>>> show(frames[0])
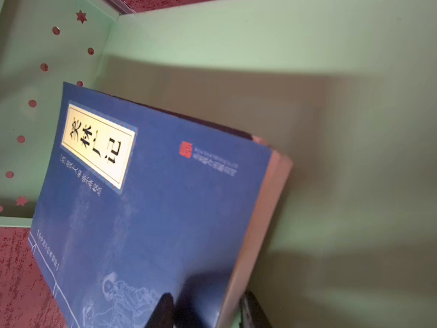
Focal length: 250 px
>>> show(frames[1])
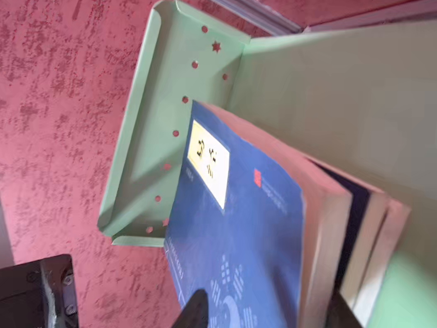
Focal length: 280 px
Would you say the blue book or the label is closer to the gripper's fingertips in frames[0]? the blue book
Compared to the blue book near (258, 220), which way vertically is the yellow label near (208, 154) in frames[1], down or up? up
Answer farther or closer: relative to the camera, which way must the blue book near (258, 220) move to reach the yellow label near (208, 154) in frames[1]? farther
